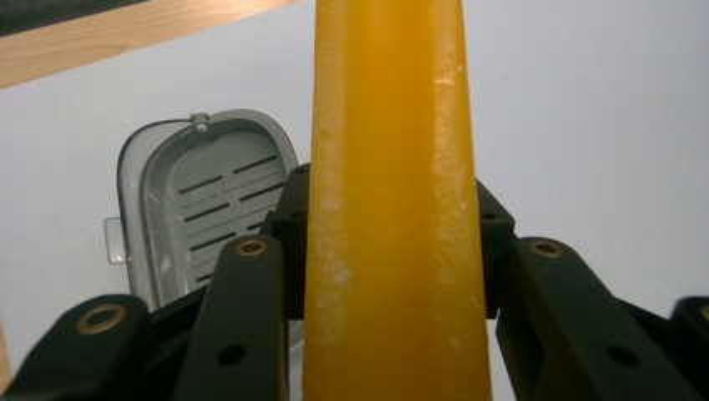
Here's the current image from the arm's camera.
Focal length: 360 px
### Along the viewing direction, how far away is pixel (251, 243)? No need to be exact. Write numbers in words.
Eight centimetres.

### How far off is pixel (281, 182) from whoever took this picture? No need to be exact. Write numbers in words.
Nineteen centimetres.

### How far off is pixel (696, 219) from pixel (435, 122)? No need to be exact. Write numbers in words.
Twenty-nine centimetres.

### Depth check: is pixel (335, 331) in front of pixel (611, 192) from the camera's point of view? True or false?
True.

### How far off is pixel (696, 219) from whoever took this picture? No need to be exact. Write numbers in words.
Twenty-six centimetres.

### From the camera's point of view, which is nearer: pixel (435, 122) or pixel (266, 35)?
Pixel (435, 122).

